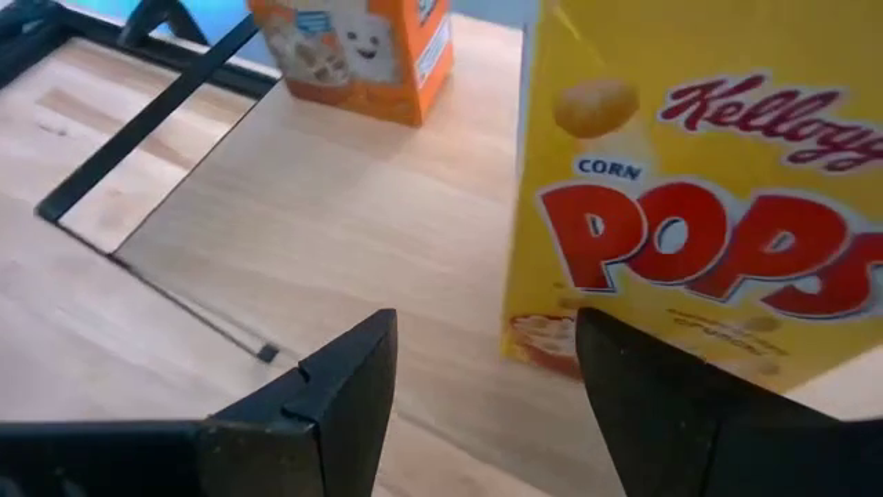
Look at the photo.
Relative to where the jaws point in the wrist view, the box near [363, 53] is 6.6 cm up.
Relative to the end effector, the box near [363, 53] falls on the left.
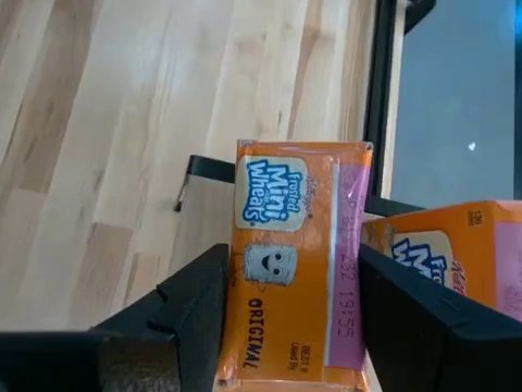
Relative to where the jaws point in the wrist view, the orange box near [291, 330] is 0.8 cm down.
